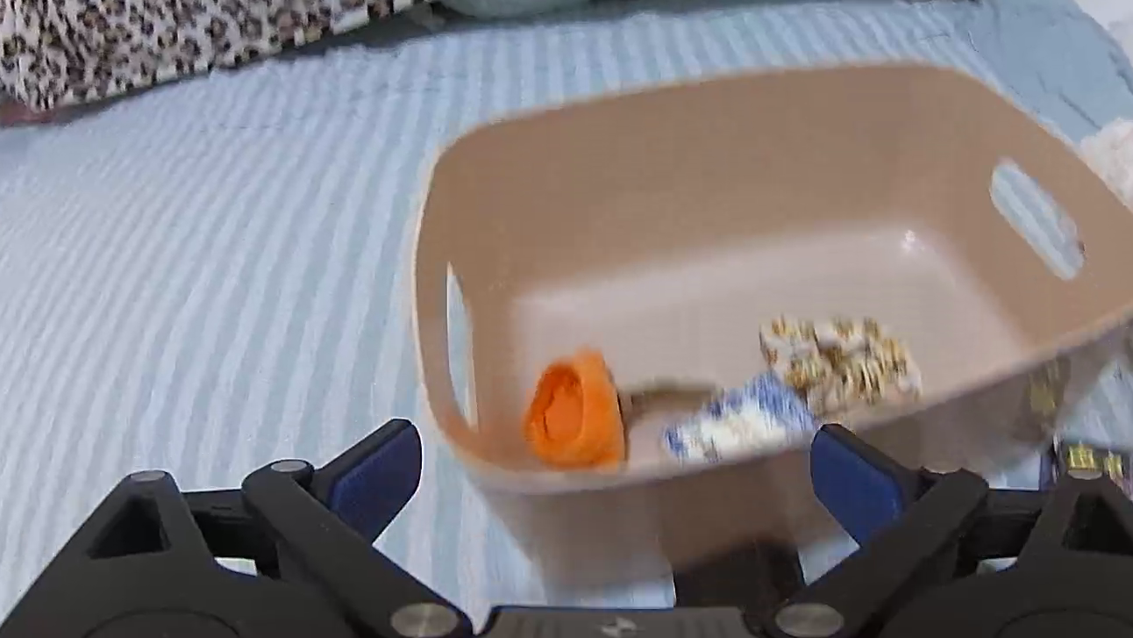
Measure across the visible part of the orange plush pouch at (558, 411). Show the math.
True span: about 4.5 cm
Endpoints: (525, 415), (620, 404)
Apparent span = sqrt((620 - 525)^2 + (415 - 404)^2) = 96 px
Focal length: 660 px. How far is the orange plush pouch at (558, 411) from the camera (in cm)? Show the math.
Distance = focal length * true span / apparent span = 660 * 4.5 / 96 = 30.9 cm
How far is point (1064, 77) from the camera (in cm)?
53.5
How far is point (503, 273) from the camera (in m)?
0.35
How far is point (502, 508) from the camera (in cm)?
18.9
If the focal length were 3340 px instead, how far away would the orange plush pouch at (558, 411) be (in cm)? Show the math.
Distance = focal length * true span / apparent span = 3340 * 4.5 / 96 = 156.6 cm
